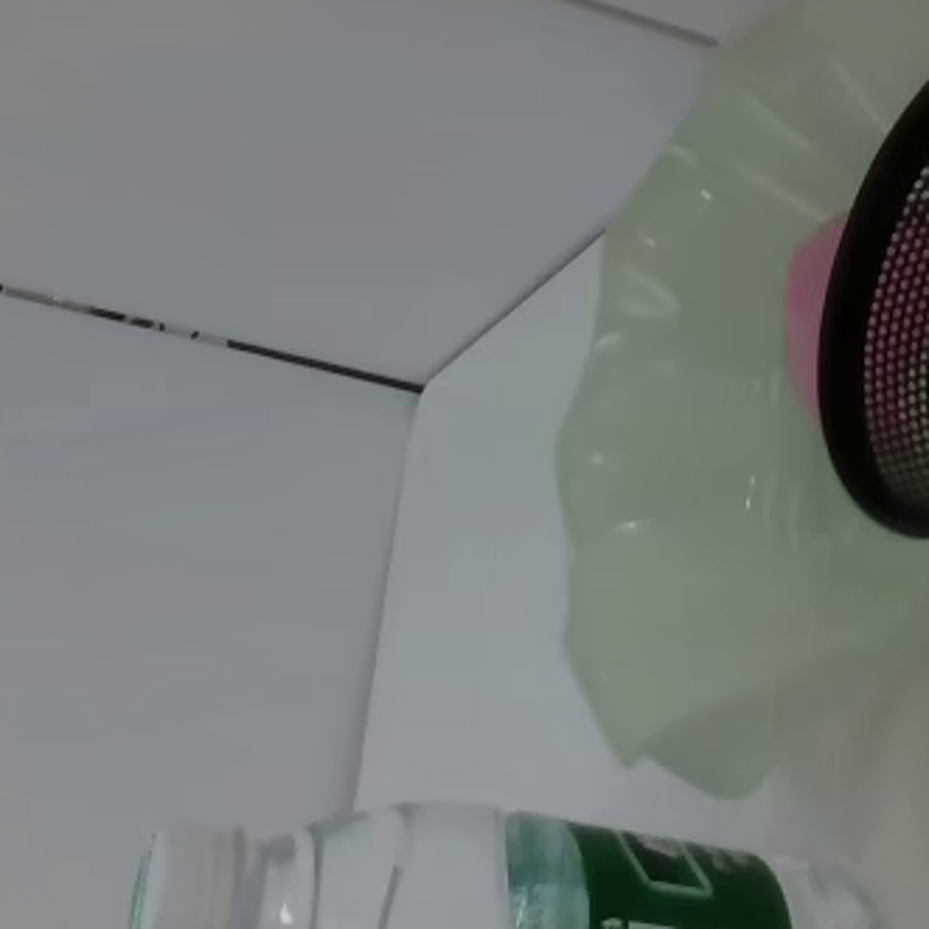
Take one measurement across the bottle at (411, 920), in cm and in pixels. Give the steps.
Physical size ≈ 17.6 cm
Edges: (133, 920), (871, 920)
Size in the image = 871 - 133 = 738 px
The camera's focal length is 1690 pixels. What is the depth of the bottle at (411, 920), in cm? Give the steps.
Distance from the camera = focal length · physical size / size in the image = 1690 · 17.6 / 738 = 40.3 cm
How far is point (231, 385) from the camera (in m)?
0.90
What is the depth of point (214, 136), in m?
0.68
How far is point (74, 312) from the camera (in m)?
0.88
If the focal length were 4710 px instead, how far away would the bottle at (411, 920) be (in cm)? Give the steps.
Distance from the camera = focal length · physical size / size in the image = 4710 · 17.6 / 738 = 112.3 cm
